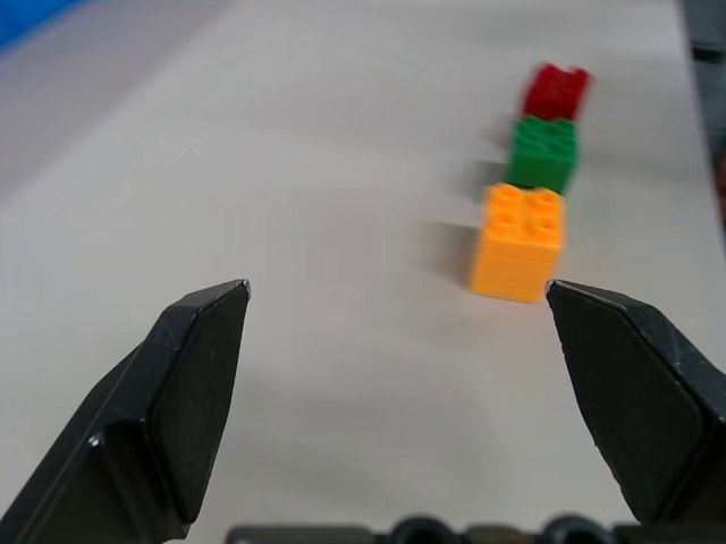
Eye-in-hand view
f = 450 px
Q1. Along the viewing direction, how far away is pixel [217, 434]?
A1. 0.079m

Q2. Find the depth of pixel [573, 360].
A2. 0.092m

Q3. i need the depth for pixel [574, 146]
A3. 0.203m

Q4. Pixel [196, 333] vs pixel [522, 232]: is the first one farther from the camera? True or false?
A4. false

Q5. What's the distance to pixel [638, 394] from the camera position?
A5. 0.071m

